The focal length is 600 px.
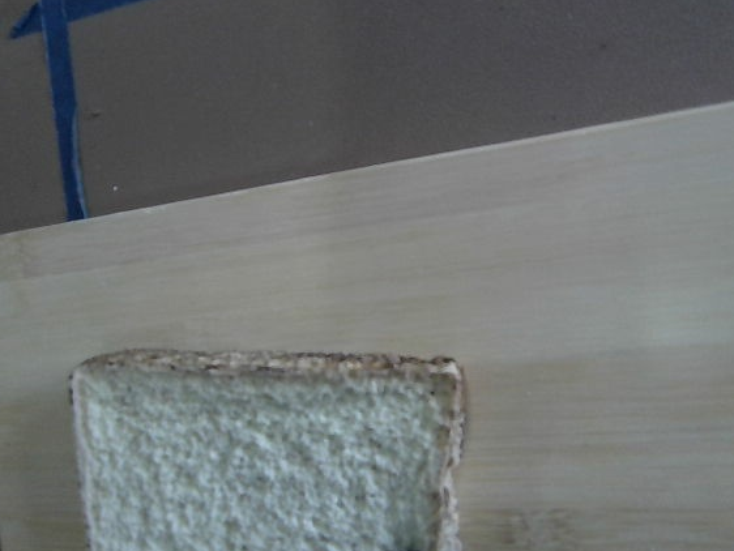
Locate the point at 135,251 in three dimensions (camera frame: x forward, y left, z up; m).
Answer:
(0.185, 0.071, 0.007)

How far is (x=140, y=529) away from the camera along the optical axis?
170 millimetres

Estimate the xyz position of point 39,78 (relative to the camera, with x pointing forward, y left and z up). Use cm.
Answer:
(21.1, 11.4, 6.9)

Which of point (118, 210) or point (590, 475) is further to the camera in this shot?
point (118, 210)

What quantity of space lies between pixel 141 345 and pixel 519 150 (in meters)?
0.12

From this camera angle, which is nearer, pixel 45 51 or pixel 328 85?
pixel 328 85

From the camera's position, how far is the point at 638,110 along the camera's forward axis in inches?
6.10

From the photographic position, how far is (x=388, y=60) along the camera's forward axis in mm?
174

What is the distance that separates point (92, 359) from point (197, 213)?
52mm

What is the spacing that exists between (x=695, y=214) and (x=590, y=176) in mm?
25

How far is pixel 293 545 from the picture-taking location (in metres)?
0.16

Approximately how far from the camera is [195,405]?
0.17 meters

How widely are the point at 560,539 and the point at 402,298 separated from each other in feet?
0.24

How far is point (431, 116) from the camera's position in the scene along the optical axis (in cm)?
17.1

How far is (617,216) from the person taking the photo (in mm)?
146

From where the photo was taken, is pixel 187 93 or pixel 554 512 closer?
pixel 554 512

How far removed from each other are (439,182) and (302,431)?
0.244 feet

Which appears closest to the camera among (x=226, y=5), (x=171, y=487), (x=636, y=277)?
(x=636, y=277)

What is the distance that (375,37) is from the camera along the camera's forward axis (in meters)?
0.17

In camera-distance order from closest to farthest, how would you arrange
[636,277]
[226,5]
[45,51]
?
[636,277]
[226,5]
[45,51]

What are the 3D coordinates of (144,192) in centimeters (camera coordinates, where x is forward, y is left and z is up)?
(20.1, 7.4, 2.8)

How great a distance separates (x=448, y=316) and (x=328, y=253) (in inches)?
1.47

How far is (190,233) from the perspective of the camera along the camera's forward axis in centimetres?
18.0
